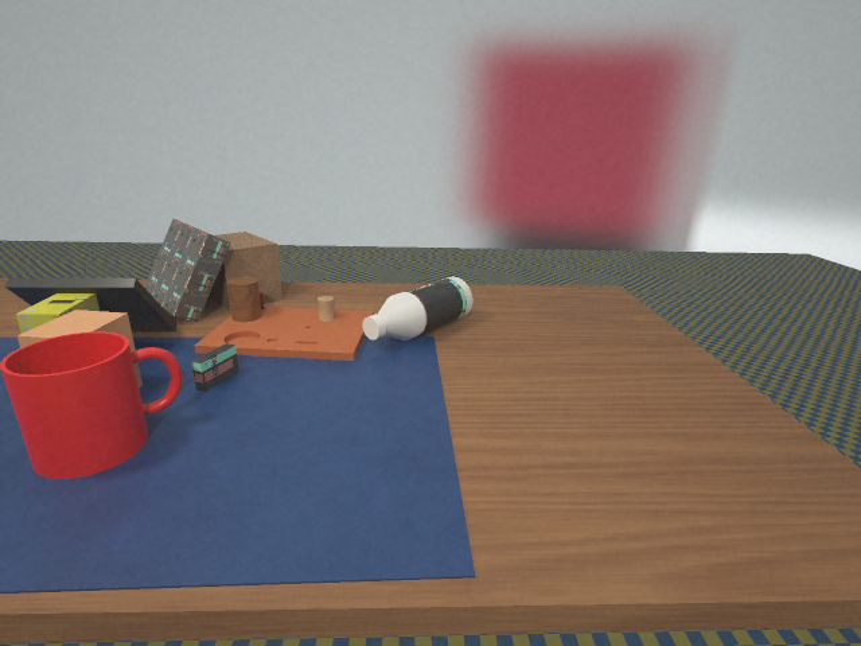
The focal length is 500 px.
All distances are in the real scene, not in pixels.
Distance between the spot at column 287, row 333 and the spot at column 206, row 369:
14.5 centimetres
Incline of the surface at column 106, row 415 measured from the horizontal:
90°
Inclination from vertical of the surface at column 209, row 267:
0°
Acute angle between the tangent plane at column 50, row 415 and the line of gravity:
0°
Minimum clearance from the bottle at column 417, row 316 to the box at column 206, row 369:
15.3 centimetres
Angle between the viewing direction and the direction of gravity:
69°
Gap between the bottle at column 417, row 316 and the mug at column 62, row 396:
22.6 centimetres
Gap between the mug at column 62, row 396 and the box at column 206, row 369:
4.9 centimetres
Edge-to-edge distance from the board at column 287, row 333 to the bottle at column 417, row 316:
1.3 centimetres
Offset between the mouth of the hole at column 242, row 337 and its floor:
0.8 centimetres
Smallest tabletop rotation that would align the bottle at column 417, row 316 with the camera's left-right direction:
49°
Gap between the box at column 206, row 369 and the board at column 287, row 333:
4.0 centimetres
